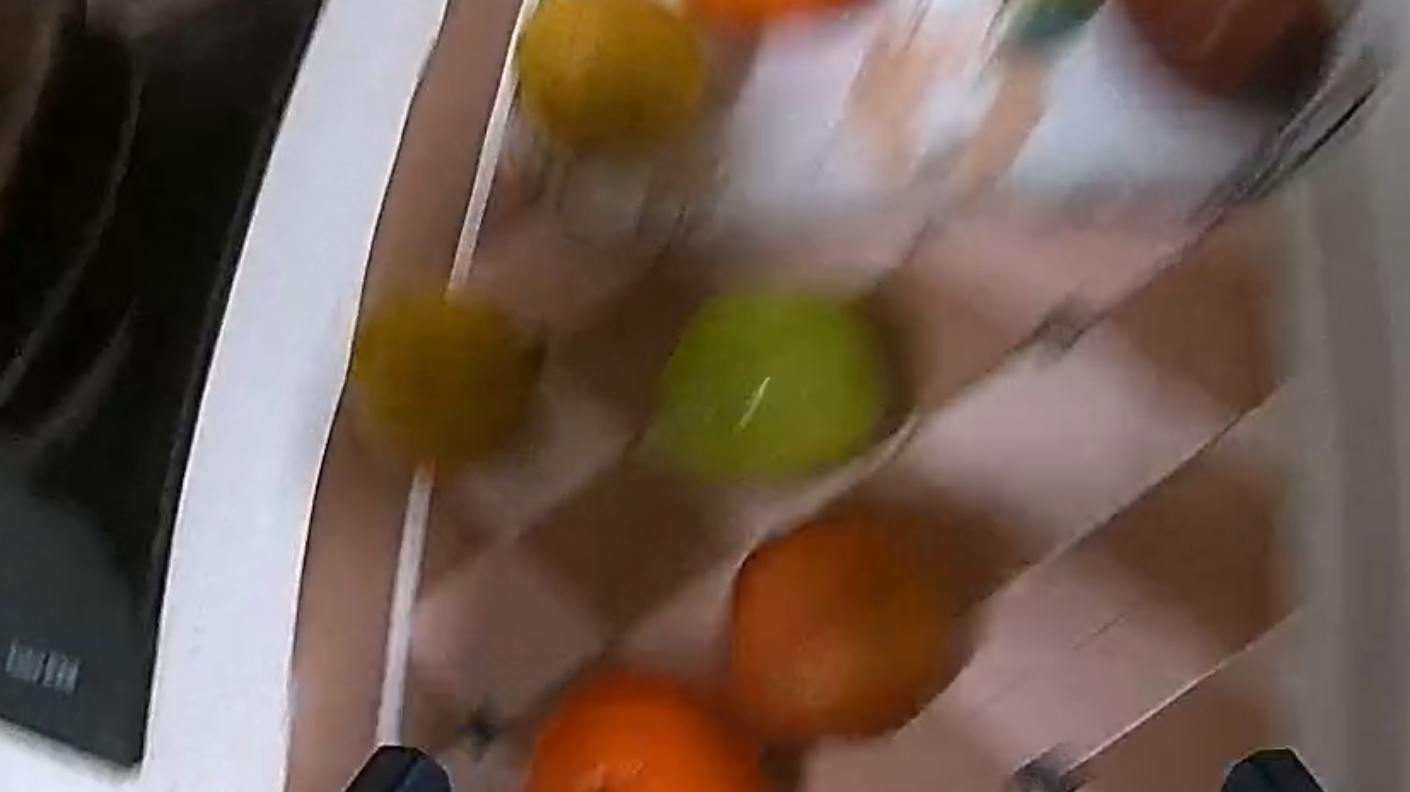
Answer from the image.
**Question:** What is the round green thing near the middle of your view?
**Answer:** It looks like a green fruit, possibly an apple or a lime.

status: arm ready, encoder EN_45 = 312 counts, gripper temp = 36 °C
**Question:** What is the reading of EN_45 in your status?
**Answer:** 312 counts

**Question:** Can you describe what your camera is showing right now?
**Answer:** A blurry view of several round yellow, green and orange fruits over a brown and pale checked surface, with a white-edged dark object on the left.

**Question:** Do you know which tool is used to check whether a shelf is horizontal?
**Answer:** A spirit level

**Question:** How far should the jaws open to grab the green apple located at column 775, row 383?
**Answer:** about 2.4 in

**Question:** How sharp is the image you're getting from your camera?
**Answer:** Quite blurry, with motion blur

